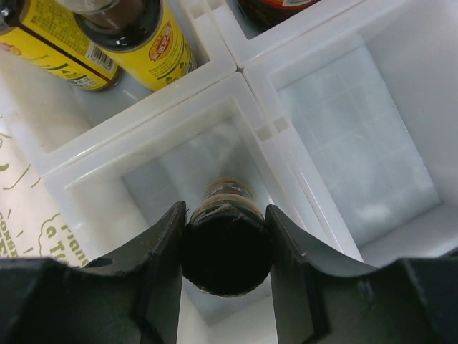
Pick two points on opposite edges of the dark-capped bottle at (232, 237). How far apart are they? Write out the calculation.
Physical size ≈ 3.7 cm
Endpoints: (182, 237), (270, 237)
Apparent size = 270 - 182 = 88 px
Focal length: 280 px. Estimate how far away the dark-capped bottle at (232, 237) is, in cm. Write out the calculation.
Depth = focal length * physical size / apparent size = 280 * 3.7 / 88 = 11.8 cm
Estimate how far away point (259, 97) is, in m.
0.145
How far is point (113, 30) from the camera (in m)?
0.107
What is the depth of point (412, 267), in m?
0.034
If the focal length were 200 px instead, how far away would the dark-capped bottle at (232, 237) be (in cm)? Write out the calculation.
Depth = focal length * physical size / apparent size = 200 * 3.7 / 88 = 8.4 cm
